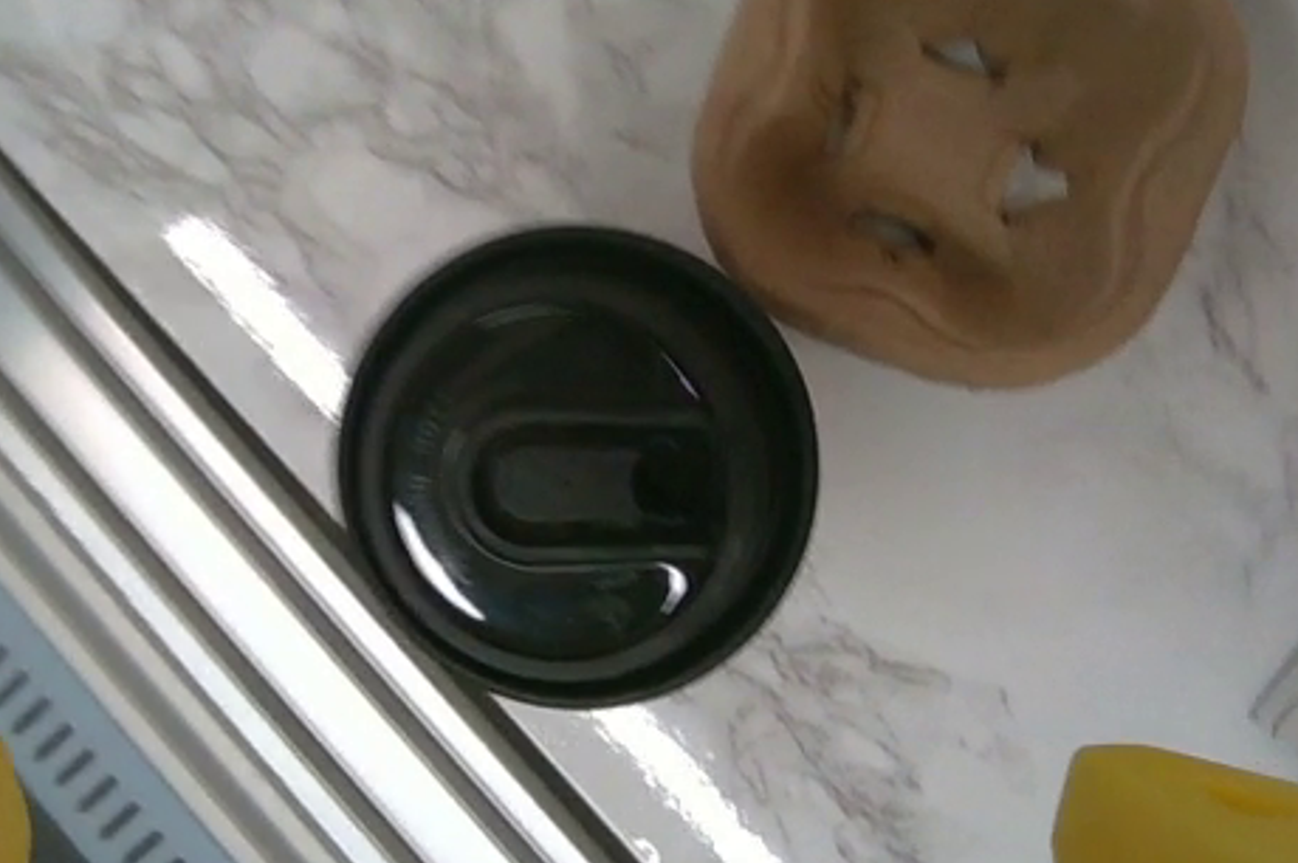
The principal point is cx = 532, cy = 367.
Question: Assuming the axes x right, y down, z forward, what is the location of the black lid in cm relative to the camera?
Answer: (-0.9, 0.4, 19.3)

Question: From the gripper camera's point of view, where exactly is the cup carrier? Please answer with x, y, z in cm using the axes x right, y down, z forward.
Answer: (11.2, -7.1, 27.2)

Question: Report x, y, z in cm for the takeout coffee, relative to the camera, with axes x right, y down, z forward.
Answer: (0.8, 1.7, 18.9)

